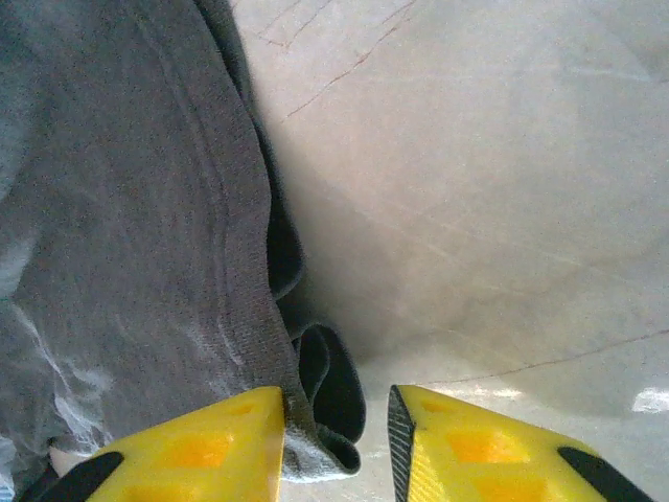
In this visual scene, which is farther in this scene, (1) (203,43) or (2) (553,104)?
(1) (203,43)

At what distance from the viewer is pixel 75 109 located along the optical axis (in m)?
0.14

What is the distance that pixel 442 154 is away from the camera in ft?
0.28

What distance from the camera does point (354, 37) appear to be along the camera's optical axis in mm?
85

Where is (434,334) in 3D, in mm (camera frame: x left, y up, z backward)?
(-25, -20, -100)

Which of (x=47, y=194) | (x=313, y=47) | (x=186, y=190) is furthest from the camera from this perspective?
(x=47, y=194)

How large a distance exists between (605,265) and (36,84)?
7.32 inches

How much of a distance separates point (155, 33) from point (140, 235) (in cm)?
6.5

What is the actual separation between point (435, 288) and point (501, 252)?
1.8 centimetres

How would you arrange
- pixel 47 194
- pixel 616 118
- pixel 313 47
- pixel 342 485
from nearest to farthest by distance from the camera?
pixel 616 118 < pixel 313 47 < pixel 342 485 < pixel 47 194

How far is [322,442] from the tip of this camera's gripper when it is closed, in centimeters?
1.4

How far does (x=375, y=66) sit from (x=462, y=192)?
32 mm

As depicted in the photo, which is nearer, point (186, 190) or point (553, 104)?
point (553, 104)

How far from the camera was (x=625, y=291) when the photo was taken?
74 millimetres

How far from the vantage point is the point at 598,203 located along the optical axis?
0.235 ft

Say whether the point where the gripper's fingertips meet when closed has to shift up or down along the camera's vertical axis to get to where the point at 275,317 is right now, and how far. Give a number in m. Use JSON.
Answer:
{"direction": "up", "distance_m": 0.019}

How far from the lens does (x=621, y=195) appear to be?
69 mm

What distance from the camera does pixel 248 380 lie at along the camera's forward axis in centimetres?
10.3

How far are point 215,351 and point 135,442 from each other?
0.05m

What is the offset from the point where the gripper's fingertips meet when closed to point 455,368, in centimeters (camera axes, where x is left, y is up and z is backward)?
(-2.9, 0.7, -0.7)

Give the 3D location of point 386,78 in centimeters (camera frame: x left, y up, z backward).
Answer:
(-1.2, 3.6, -8.5)

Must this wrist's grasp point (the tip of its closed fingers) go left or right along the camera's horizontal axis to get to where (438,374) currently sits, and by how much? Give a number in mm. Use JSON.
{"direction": "right", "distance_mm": 26}

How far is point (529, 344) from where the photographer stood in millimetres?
88

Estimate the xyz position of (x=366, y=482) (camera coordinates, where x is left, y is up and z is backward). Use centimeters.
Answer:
(-1.2, -7.6, -13.4)

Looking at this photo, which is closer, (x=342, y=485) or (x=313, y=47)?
(x=313, y=47)

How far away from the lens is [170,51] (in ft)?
0.35
